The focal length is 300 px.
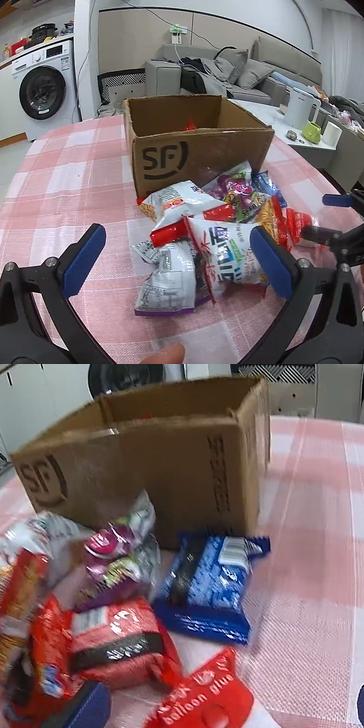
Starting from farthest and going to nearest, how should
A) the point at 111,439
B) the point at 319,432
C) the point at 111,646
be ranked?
the point at 319,432 → the point at 111,439 → the point at 111,646

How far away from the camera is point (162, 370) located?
5.119 feet

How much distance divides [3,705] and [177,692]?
114mm

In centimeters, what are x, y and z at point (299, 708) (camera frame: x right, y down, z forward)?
(6.5, 9.1, 14.1)

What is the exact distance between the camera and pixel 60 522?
0.249m

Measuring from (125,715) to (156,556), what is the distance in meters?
0.119

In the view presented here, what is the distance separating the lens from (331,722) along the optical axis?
12.9 cm

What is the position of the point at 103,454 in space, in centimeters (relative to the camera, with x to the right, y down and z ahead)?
(-6.2, -7.2, 22.1)

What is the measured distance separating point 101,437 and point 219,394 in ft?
0.570

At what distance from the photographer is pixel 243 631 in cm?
17.7

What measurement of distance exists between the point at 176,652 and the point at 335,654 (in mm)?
102

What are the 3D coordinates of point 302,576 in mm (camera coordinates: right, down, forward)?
(93, 22, 217)

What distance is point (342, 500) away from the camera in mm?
287

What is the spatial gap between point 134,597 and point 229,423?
0.405 feet

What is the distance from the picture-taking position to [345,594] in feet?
0.642

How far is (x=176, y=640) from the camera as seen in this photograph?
0.643 feet

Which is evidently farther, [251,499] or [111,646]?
[251,499]

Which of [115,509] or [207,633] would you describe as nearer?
[207,633]

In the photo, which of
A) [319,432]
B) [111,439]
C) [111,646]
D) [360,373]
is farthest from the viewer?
[360,373]

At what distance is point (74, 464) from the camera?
23.7 centimetres

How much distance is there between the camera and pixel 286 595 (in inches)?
8.09

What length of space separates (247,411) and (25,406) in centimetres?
268.4
